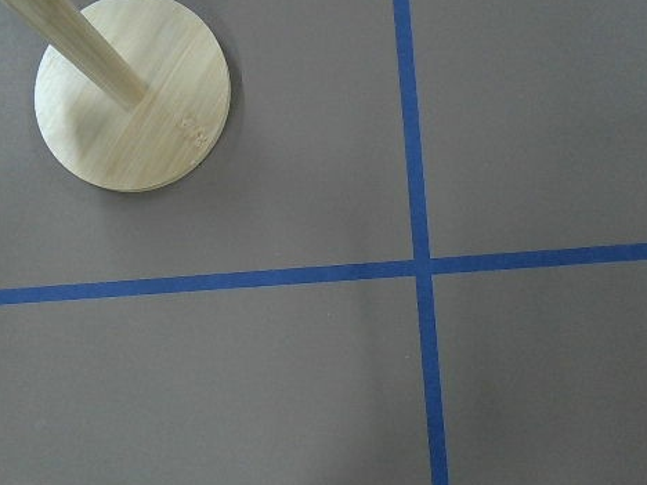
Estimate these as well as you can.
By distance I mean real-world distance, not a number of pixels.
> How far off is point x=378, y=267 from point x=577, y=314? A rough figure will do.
Roughly 12 cm in a straight line.
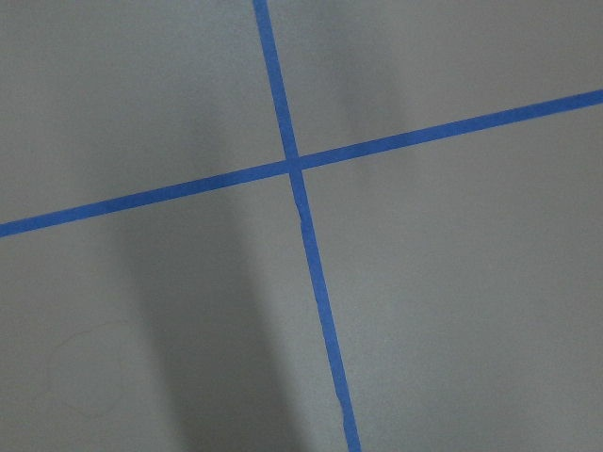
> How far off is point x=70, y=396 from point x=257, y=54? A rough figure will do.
Roughly 31 cm in a straight line.
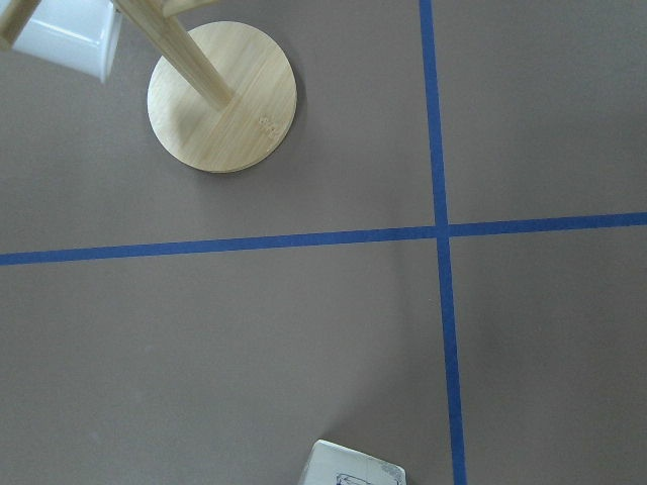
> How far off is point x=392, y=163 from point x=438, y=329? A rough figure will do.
Roughly 14 cm in a straight line.
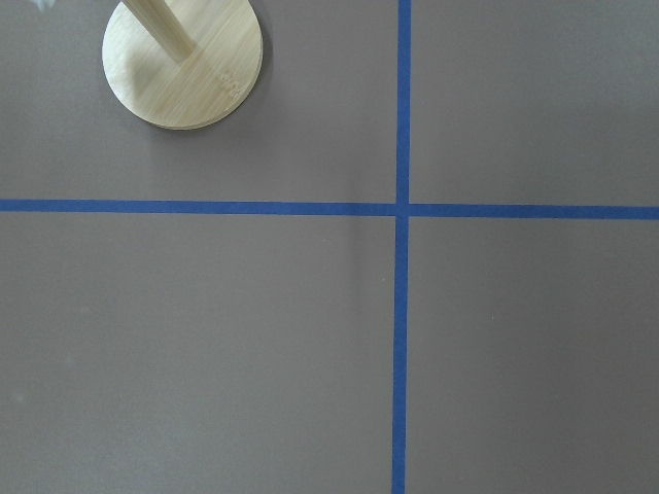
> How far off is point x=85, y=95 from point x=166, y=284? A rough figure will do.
Roughly 17 cm in a straight line.
